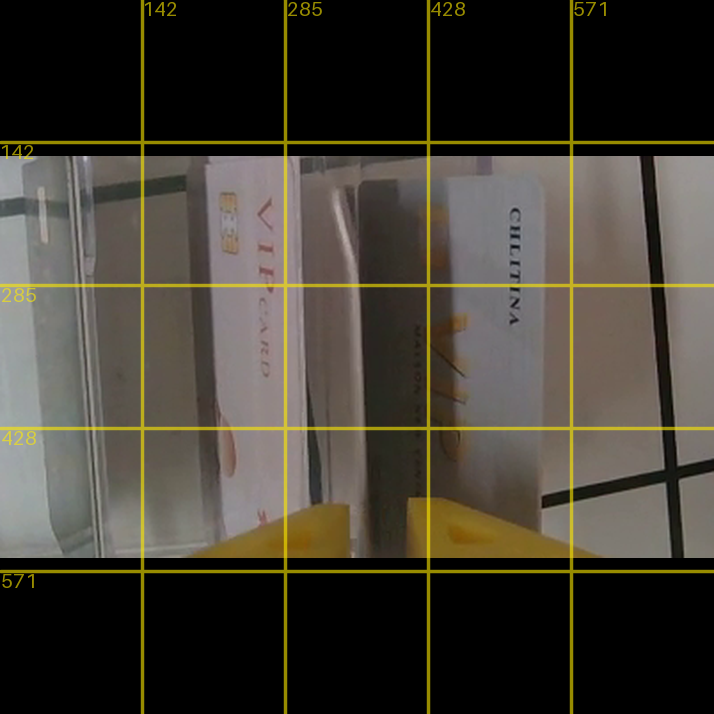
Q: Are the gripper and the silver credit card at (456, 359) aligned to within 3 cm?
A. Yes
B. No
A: A.
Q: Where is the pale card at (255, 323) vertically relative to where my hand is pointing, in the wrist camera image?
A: up: 1.1 cm
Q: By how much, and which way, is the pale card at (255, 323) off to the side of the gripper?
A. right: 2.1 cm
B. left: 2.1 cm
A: B.
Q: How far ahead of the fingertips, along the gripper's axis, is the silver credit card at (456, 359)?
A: 2.2 cm
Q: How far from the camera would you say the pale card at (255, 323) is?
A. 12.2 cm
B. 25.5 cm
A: A.
